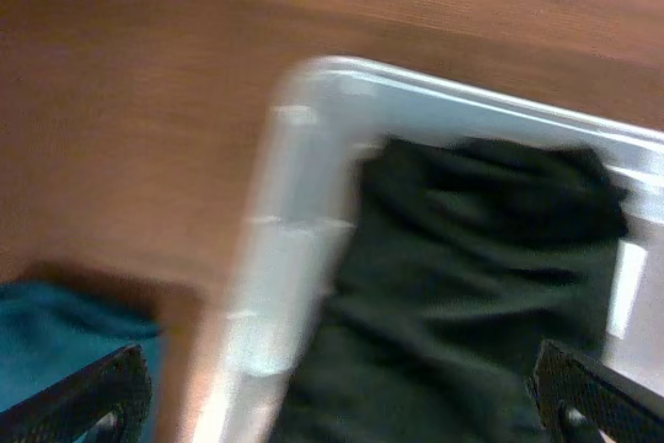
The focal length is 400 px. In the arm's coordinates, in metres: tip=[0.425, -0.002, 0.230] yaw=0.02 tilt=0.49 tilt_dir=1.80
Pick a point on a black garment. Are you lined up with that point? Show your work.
Black garment: pixel (474, 277)
Going straight down, the gripper lands at: (371, 281)
Offset right in the picture ≈ 0.063 m
Offset up in the picture ≈ 0.004 m
Picture right, in the arm's axes = (cos(yaw), sin(yaw)) = (cos(0.02), sin(0.02)) = (1.000, 0.020)
Picture up, in the arm's axes = (-sin(yaw), cos(yaw)) = (-0.020, 1.000)
Move = offset right · picture right + offset up · picture up = 0.063 · (1.000, 0.020) + 0.004 · (-0.020, 1.000) = (0.063, 0.005) m
Target = tip + move = (0.425, -0.002) + (0.063, 0.005) = (0.488, 0.003) m
Length of the move = √(0.063² + 0.005²) = 0.063 m
Lined up (within 0.02 m)? 0.063 ≥ 0.02, so no
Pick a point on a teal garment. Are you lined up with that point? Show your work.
Teal garment: pixel (37, 330)
Going straight down, the gripper lands at: (371, 281)
Offset right in the picture ≈ -0.271 m
Offset up in the picture ≈ -0.051 m
Picture right, in the arm's axes = (cos(yaw), sin(yaw)) = (cos(0.02), sin(0.02)) = (1.000, 0.020)
Picture up, in the arm's axes = (-sin(yaw), cos(yaw)) = (-0.020, 1.000)
Move = offset right · picture right + offset up · picture up = -0.271 · (1.000, 0.020) + (-0.051) · (-0.020, 1.000) = (-0.270, -0.056) m
Target = tip + move = (0.425, -0.002) + (-0.270, -0.056) = (0.155, -0.058) m
Length of the move = √((-0.270)² + (-0.056)²) = 0.276 m
Lined up (within 0.02 m)? 0.276 ≥ 0.02, so no
